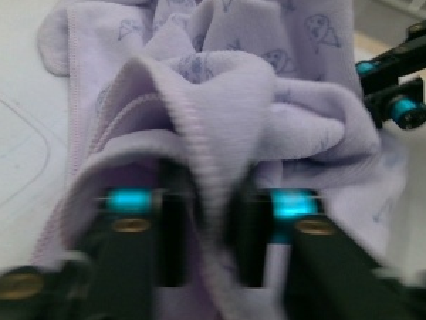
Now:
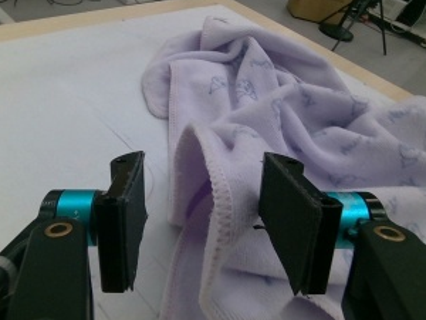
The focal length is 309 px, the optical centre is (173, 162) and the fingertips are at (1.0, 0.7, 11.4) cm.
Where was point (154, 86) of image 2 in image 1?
[51, 37]
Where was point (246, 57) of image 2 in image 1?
out of view
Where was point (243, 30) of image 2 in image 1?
out of view
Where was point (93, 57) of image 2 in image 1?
out of view
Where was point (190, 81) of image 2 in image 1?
[95, 28]
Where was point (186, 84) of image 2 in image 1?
[90, 32]
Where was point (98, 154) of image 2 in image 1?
out of view
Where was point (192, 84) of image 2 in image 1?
[97, 31]
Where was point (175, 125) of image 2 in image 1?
[77, 82]
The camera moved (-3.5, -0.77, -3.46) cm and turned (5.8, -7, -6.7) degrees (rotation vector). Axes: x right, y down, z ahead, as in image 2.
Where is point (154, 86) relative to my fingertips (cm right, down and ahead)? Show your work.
Match in image 1: (51, 37)
Lens distortion: small
With the camera's turn undone = (51, 37) rotated by (-5.8, 7, 6.7) degrees = (109, 66)
Parallax in x = 109 − 154 = -45 px
Pixels from centre = 109 − 173 = -64 px
Depth = (focal length × move right − pixels from centre × move ahead) ÷ parallax = (309 × (-3.5) − (-64) × (-3.46)) ÷ (-45) = (-1081.5 − 221.44) ÷ (-45) = -1302.94 ÷ (-45) = 29.0 cm
Right of the camera = (x − centre x) × depth ÷ focal length = (154 − 173) × 29.0 ÷ 309 = -1.8 cm
Down from the camera = (y − centre y) × depth ÷ focal length = (86 − 162) × 29.0 ÷ 309 = -7.1 cm
Offset = (right, down, depth) − fingertips = (-1.8, -7.1, 29.0) − (1.0, 0.7, 11.4) = (-2.8, -7.8, 17.6) cm
Between the fingers? no
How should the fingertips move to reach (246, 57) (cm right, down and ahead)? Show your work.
Match in image 1: out of view, so can't triangulate
Estimated depth ≈ 30.2 cm
Right of the camera = (x − centre x) × depth ÷ focal length = (246 − 173) × 30.2 ÷ 309 = 7.1 cm
Down from the camera = (y − centre y) × depth ÷ focal length = (57 − 162) × 30.2 ÷ 309 = -10.3 cm
Offset = (right, down, depth) − fingertips = (7.1, -10.3, 30.2) − (1.0, 0.7, 11.4) = (6.1, -11.0, 18.8) cm
Between the fingers? no
